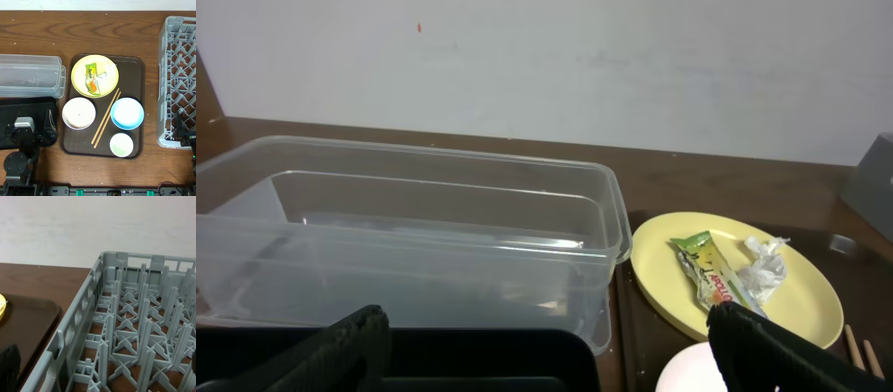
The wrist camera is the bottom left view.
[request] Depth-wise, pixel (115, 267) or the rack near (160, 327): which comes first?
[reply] The rack near (160, 327), it seems.
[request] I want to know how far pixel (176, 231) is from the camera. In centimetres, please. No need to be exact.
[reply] It's 52 centimetres away.
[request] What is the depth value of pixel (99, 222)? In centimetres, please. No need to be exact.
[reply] Roughly 53 centimetres.
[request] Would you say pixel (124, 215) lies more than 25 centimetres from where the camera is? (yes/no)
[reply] Yes
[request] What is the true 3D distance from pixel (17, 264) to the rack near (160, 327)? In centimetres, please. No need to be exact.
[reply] Straight line: 53 centimetres.
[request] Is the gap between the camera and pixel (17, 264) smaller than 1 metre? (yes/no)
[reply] Yes
